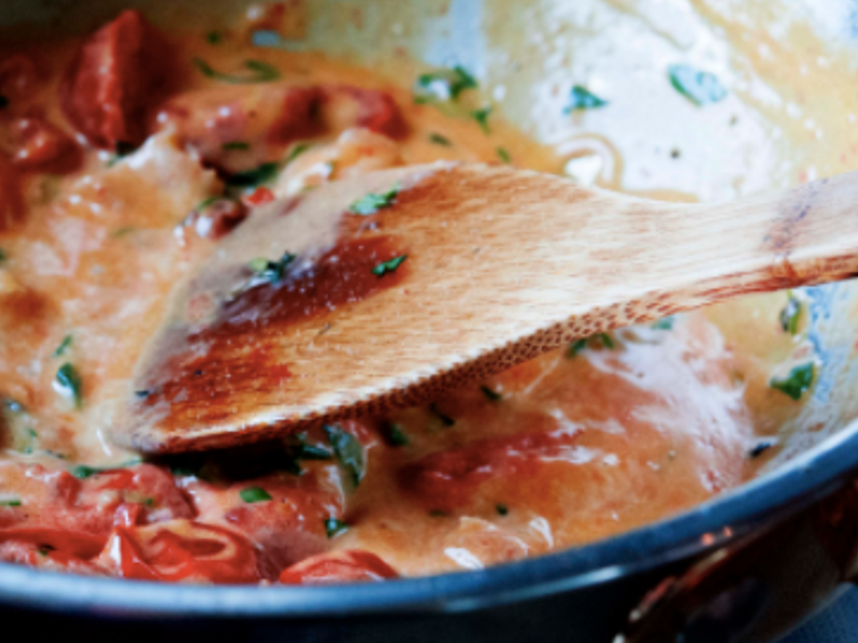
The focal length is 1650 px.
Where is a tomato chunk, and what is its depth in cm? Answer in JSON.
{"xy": [185, 554], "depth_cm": 22.8}
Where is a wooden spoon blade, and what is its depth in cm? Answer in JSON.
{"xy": [384, 300], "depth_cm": 24.5}
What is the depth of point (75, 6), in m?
0.314
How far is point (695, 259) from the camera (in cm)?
22.5
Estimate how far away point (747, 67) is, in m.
0.284
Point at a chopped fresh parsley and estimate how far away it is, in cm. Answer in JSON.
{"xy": [250, 78], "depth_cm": 31.6}
